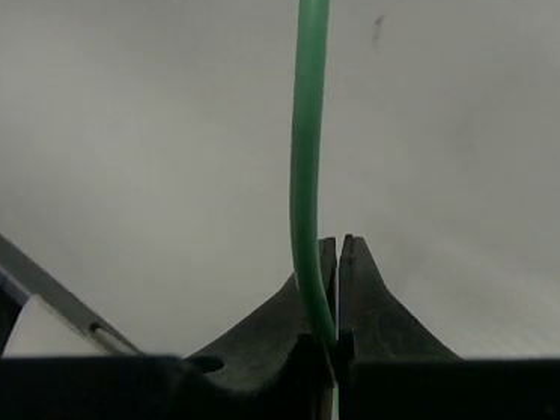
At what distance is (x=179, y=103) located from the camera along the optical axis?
28.0 centimetres

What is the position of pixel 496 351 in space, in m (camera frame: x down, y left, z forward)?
(0.052, -0.079, 0.212)

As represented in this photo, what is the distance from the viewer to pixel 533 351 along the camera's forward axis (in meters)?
0.205

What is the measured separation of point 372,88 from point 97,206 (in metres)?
0.156

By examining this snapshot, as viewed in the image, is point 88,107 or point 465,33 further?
point 88,107

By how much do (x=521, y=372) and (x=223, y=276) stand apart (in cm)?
24.5

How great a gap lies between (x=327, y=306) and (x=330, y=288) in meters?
0.011

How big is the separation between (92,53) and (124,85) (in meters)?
0.027

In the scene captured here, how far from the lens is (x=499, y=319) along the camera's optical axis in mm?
210

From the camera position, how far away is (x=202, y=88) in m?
0.272

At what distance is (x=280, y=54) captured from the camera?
0.250 metres

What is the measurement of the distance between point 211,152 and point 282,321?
0.609 feet

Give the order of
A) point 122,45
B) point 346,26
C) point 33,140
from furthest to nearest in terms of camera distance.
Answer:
1. point 33,140
2. point 122,45
3. point 346,26

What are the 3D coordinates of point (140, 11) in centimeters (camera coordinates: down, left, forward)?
(-9.5, 6.6, 28.8)

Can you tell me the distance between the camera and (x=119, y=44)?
29.6 cm

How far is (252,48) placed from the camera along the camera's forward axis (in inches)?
10.15

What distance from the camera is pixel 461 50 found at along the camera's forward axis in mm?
211

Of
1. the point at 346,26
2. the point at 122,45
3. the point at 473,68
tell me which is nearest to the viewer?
the point at 473,68

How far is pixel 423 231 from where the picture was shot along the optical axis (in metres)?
0.223

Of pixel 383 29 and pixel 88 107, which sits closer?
pixel 383 29

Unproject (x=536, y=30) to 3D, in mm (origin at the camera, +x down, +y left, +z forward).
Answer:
(-63, -90, 196)

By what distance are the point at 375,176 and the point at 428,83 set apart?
0.042 meters

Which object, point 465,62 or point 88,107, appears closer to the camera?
point 465,62
